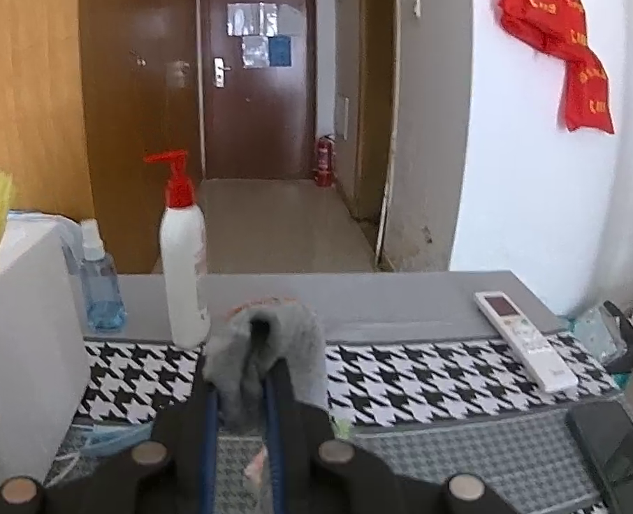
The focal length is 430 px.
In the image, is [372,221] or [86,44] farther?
[372,221]

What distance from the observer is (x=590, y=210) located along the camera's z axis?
141.6 centimetres

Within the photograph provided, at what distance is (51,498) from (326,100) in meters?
3.842

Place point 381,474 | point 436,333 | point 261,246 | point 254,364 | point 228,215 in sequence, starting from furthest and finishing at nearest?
1. point 228,215
2. point 261,246
3. point 436,333
4. point 254,364
5. point 381,474

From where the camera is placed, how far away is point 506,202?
53.94 inches

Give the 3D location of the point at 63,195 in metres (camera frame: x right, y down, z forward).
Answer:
(-0.879, -0.221, 1.308)

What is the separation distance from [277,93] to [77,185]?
259.2cm

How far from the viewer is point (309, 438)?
8.1 centimetres

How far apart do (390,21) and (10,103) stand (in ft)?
7.203

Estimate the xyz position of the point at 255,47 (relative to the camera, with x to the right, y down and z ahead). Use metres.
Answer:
(-0.469, -1.814, 3.361)

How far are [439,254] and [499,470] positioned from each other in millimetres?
1297

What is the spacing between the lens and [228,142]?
144.46 inches

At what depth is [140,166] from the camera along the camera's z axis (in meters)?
1.865

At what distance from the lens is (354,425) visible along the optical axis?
1.113 ft

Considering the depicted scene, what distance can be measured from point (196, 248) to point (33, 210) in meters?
1.312

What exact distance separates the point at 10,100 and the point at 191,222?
130.6 centimetres

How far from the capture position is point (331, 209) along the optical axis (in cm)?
318.4

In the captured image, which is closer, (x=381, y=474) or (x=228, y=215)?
(x=381, y=474)

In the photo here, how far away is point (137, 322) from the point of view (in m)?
0.451

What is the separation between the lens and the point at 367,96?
2.605 metres

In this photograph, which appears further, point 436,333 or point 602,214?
point 602,214

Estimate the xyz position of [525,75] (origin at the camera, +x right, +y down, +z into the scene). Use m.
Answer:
(0.706, -0.580, 1.194)

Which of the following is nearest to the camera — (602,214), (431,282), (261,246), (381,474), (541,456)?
(381,474)
